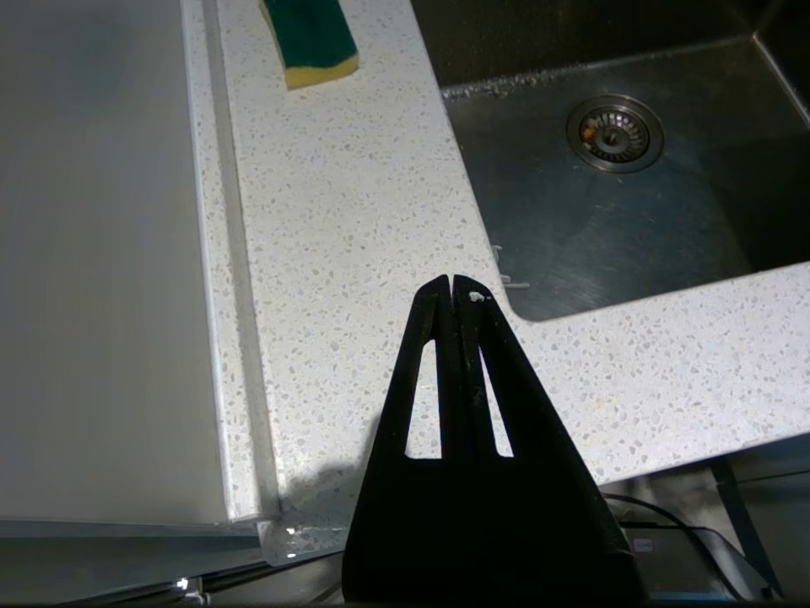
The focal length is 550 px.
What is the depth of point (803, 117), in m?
0.651
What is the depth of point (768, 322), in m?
0.327
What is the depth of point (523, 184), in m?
0.629
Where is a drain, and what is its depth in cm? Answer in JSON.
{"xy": [612, 129], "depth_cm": 65.5}
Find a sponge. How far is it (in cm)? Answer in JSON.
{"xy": [319, 53], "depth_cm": 38.4}
